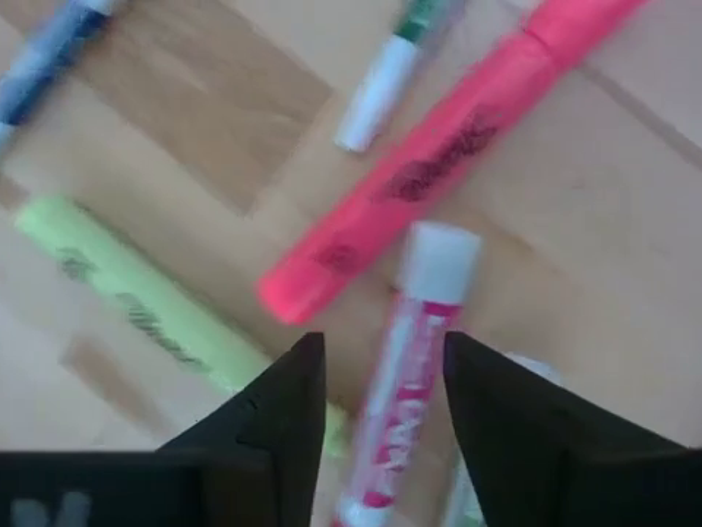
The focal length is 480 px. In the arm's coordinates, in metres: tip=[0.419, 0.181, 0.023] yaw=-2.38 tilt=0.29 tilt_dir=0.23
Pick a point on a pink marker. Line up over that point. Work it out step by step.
Pink marker: pixel (399, 403)
Going straight down, the gripper lands at: (394, 322)
Offset right in the picture ≈ 0.002 m
Offset up in the picture ≈ -0.023 m
Picture right, in the arm's axes = (cos(yaw), sin(yaw)) = (cos(-2.38), sin(-2.38)) = (-0.724, -0.690)
Picture up, in the arm's axes = (-sin(yaw), cos(yaw)) = (0.690, -0.724)
Move = offset right × picture right + offset up × picture up = 0.002 × (-0.724, -0.690) + (-0.023) × (0.690, -0.724) = (-0.017, 0.015) m
New position = tip + move = (0.419, 0.181) + (-0.017, 0.015) = (0.402, 0.196) m
Distance to move = √((-0.017)² + 0.015²) = 0.023 m
Lined up before the move (within 0.02 m)? 0.023 ≥ 0.02, so no
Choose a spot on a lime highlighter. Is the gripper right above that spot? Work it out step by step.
Lime highlighter: pixel (141, 311)
Going straight down, the gripper lands at: (394, 322)
Offset right in the picture ≈ -0.075 m
Offset up in the picture ≈ -0.002 m
Picture right, in the arm's axes = (cos(yaw), sin(yaw)) = (cos(-2.38), sin(-2.38)) = (-0.724, -0.690)
Picture up, in the arm's axes = (-sin(yaw), cos(yaw)) = (0.690, -0.724)
Move = offset right × picture right + offset up × picture up = -0.075 × (-0.724, -0.690) + (-0.002) × (0.690, -0.724) = (0.053, 0.053) m
New position = tip + move = (0.419, 0.181) + (0.053, 0.053) = (0.472, 0.234) m
Distance to move = √(0.053² + 0.053²) = 0.075 m
Lined up (within 0.02 m)? 0.075 ≥ 0.02, so no
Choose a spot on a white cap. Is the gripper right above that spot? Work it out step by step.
White cap: pixel (439, 264)
Going straight down, the gripper lands at: (394, 322)
Offset right in the picture ≈ 0.011 m
Offset up in the picture ≈ 0.016 m
Picture right, in the arm's axes = (cos(yaw), sin(yaw)) = (cos(-2.38), sin(-2.38)) = (-0.724, -0.690)
Picture up, in the arm's axes = (-sin(yaw), cos(yaw)) = (0.690, -0.724)
Move = offset right × picture right + offset up × picture up = 0.011 × (-0.724, -0.690) + 0.016 × (0.690, -0.724) = (0.003, -0.019) m
New position = tip + move = (0.419, 0.181) + (0.003, -0.019) = (0.422, 0.162) m
Distance to move = √(0.003² + (-0.019)²) = 0.019 m
Lined up (within 0.02 m)? 0.019 < 0.02, so yes
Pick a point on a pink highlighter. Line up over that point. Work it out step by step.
Pink highlighter: pixel (439, 147)
Going straight down, the gripper lands at: (394, 322)
Offset right in the picture ≈ 0.010 m
Offset up in the picture ≈ 0.045 m
Picture right, in the arm's axes = (cos(yaw), sin(yaw)) = (cos(-2.38), sin(-2.38)) = (-0.724, -0.690)
Picture up, in the arm's axes = (-sin(yaw), cos(yaw)) = (0.690, -0.724)
Move = offset right × picture right + offset up × picture up = 0.010 × (-0.724, -0.690) + 0.045 × (0.690, -0.724) = (0.024, -0.039) m
New position = tip + move = (0.419, 0.181) + (0.024, -0.039) = (0.443, 0.142) m
Distance to move = √(0.024² + (-0.039)²) = 0.046 m
Lined up before the move (within 0.02 m)? 0.046 ≥ 0.02, so no
